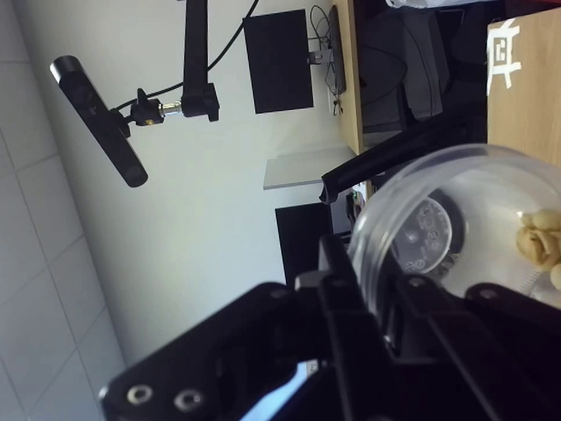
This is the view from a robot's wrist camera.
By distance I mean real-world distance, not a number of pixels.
how far is it the point at (394, 83) to the point at (274, 249) -> The vector from the point at (394, 83) to the point at (274, 249) has a length of 4.7 feet.
Which object has the greater depth, the point at (13, 160) or the point at (277, 247)? -> Between the point at (13, 160) and the point at (277, 247), the more distant from the lens is the point at (277, 247).
Tell me the distance between the point at (13, 160) and the point at (451, 385). -> The 3D distance between the point at (13, 160) and the point at (451, 385) comes to 10.4 feet.
Not the pixel distance, the real one: how far is the point at (333, 153) from the point at (502, 82)? -> A string stretched from the point at (333, 153) to the point at (502, 82) would measure 7.1 feet.
